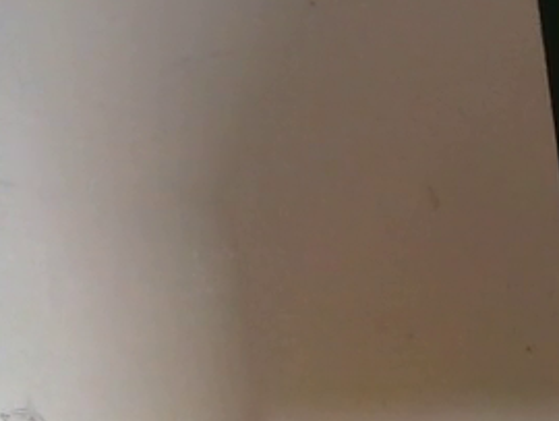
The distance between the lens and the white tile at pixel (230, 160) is 78 millimetres.
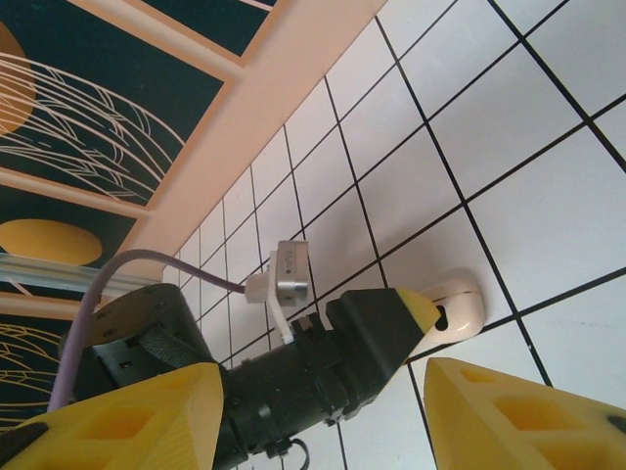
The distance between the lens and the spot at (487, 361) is 277 millimetres.
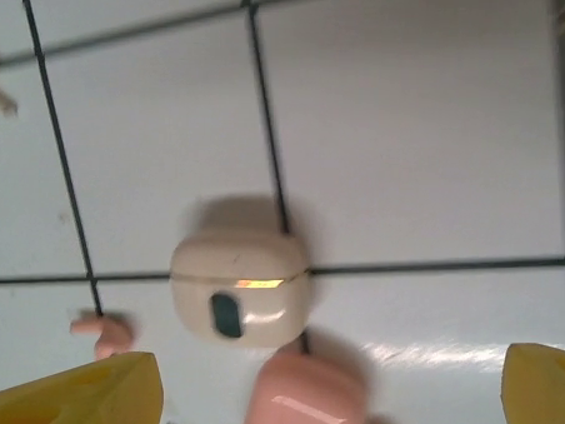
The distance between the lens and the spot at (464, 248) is 166 millimetres.
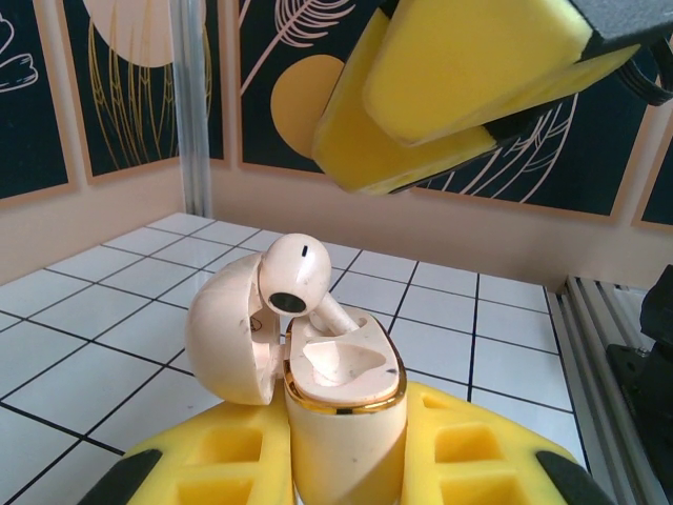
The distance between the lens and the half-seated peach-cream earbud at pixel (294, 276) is 85 millimetres.
